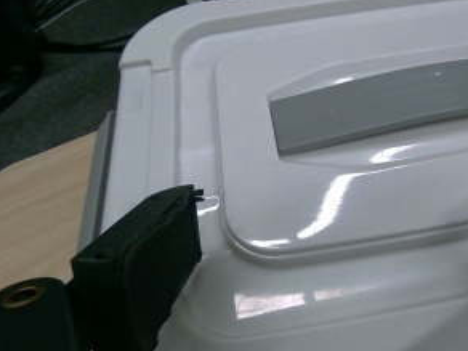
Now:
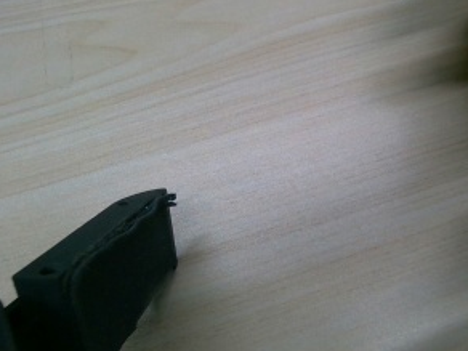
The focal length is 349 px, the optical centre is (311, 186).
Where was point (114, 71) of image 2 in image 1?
out of view
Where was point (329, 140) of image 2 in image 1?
out of view
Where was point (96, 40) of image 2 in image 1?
out of view
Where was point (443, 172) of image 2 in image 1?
out of view
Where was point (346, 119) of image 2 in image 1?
out of view
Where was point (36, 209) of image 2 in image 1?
out of view
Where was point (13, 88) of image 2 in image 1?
out of view
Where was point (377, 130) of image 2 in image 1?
out of view
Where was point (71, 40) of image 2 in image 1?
out of view
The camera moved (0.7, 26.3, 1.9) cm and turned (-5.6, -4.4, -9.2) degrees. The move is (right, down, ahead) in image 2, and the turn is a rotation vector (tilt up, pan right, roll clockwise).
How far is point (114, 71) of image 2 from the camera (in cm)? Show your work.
Match in image 1: out of view, so can't triangulate
Depth ~ 12.9 cm
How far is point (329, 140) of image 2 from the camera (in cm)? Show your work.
Match in image 1: out of view, so can't triangulate
Depth ~ 11.7 cm
